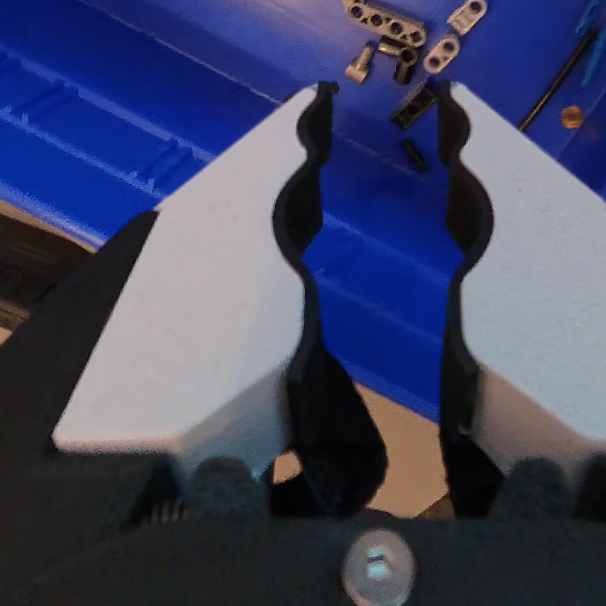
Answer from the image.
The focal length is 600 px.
Q: How far is the surface at 264,505 from me, looking through this camera? Roughly is fine.
A: 6 centimeters.
Q: Camera distance of the surface at 99,185? Roughly is fine.
A: 20 centimeters.
Q: Estimate how far the surface at 425,215 lies from the surface at 99,185 in the physical scene. Roughly is fine.
A: 12 centimeters.
Q: Is the camera more than 36 centimeters away from the surface at 425,215? True or false?
A: False.
Q: Can you estimate how far the surface at 264,505 is from the surface at 162,214? Roughly is fine.
A: 5 centimeters.
